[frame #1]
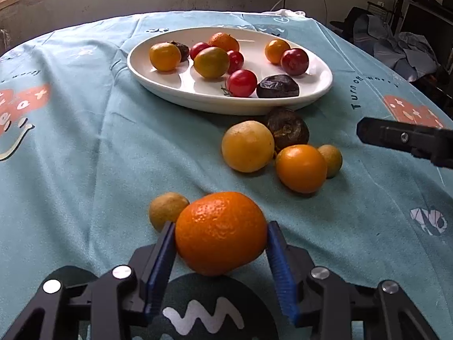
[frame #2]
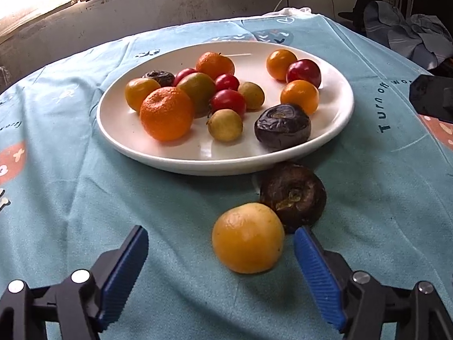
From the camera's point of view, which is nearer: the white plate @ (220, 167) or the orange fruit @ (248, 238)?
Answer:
the orange fruit
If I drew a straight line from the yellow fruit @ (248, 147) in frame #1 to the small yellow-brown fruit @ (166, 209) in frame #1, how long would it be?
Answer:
roughly 0.070 m
